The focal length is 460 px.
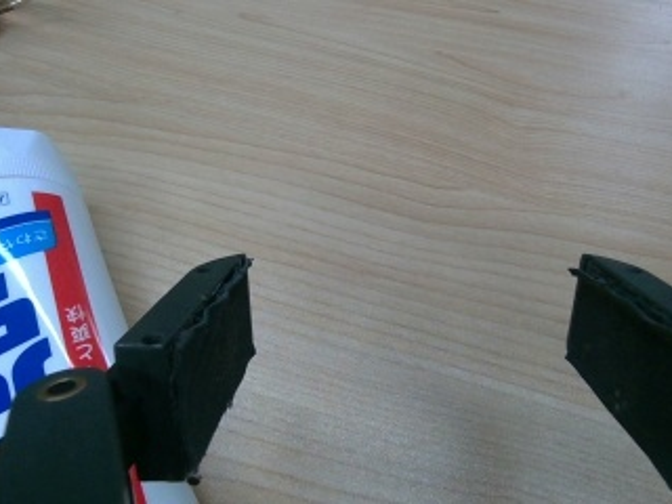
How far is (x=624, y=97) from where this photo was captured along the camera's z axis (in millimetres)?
214

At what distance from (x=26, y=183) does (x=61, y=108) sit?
9.7 cm

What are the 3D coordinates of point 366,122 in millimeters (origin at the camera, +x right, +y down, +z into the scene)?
(14, -59, 207)

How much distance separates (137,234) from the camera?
17.3 centimetres

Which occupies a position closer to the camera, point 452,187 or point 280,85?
point 452,187

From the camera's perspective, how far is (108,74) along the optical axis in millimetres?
233

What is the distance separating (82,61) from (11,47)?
0.139ft

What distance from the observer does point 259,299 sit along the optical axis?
155mm

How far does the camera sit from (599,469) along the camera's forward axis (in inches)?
4.70

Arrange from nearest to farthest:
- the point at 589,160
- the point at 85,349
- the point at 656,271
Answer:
the point at 85,349 < the point at 656,271 < the point at 589,160

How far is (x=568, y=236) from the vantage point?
165 mm

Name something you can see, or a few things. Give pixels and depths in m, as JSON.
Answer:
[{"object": "tube", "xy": [7, 305], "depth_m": 0.120}]

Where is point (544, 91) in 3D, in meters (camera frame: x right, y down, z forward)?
(0.104, -0.080, 0.218)

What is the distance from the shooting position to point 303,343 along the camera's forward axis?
0.14m

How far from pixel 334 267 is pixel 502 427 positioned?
2.91 inches

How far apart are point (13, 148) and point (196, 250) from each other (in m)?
0.06

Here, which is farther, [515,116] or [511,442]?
[515,116]

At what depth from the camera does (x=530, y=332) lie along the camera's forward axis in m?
0.14
